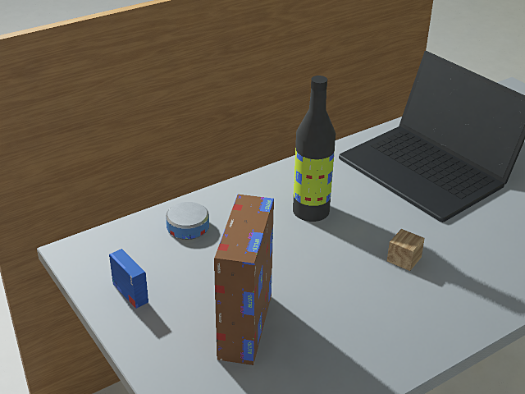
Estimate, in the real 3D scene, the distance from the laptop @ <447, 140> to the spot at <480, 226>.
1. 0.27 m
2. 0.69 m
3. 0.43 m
1. 0.27 m
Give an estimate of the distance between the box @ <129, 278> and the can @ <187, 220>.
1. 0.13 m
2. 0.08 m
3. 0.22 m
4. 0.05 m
3. 0.22 m
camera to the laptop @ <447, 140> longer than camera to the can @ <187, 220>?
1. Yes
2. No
1. Yes
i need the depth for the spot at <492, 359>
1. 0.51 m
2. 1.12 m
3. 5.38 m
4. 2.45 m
4. 2.45 m
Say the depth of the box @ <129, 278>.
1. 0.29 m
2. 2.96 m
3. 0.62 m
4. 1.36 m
4. 1.36 m
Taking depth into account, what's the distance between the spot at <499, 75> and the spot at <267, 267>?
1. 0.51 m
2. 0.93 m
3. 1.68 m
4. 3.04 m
4. 3.04 m
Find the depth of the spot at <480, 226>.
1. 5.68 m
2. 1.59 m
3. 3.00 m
2. 1.59 m
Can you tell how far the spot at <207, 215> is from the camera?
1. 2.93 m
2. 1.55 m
2. 1.55 m
